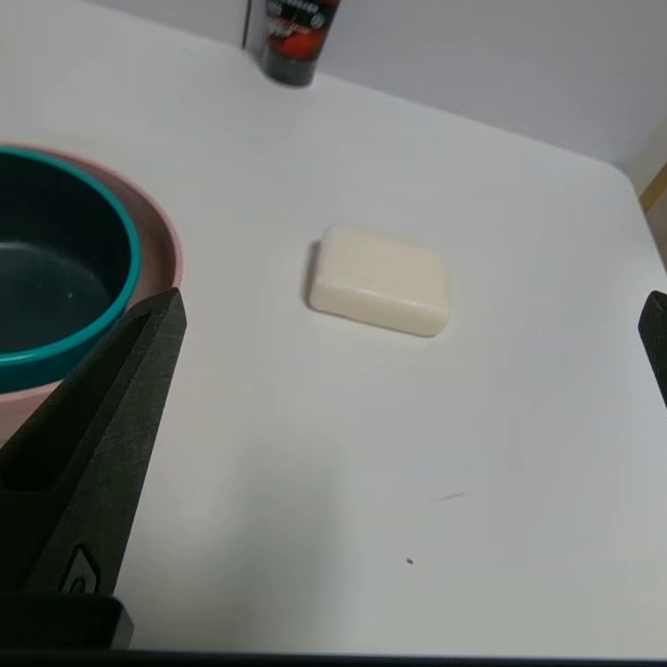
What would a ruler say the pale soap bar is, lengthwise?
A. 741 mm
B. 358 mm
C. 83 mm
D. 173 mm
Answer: C.
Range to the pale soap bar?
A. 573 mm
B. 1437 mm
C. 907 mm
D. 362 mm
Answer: D.
